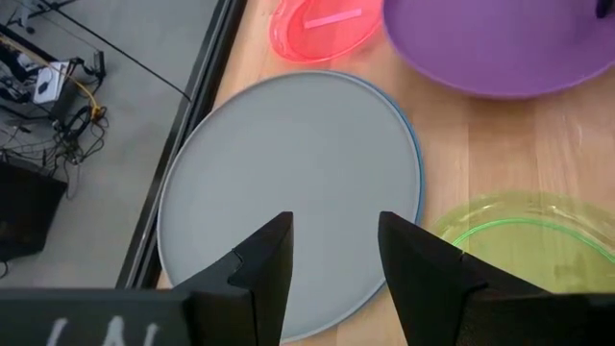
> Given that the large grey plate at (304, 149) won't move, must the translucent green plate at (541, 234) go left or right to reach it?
left
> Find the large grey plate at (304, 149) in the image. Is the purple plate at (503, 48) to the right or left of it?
right
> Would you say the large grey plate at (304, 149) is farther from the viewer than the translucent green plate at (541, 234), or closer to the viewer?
farther
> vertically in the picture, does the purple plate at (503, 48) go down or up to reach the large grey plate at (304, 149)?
down
